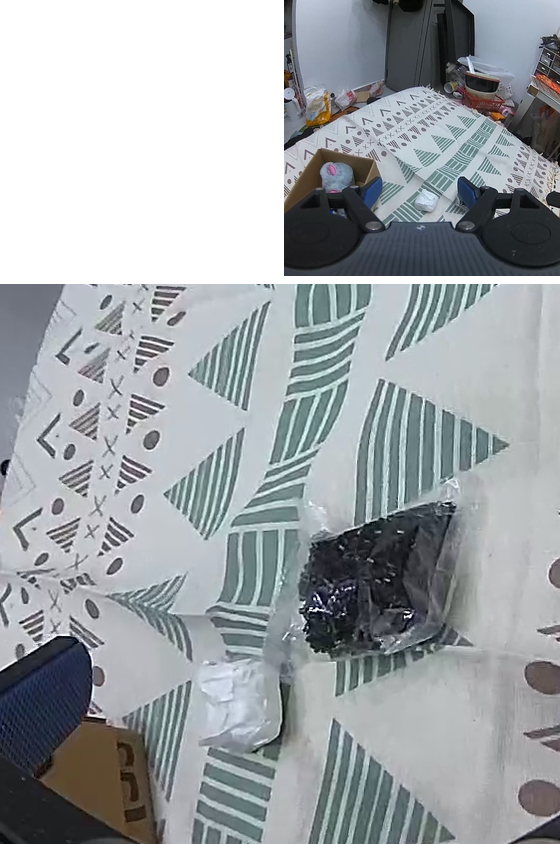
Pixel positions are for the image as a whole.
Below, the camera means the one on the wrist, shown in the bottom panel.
### open gripper how much for the black bag @ (379, 575)?
A: 0.060 metres B: 0.016 metres C: 0.009 metres D: 0.031 metres
A

### camera to the black bag @ (379, 575) distance pls
A: 0.271 metres B: 0.133 metres C: 0.032 metres D: 0.065 metres
A

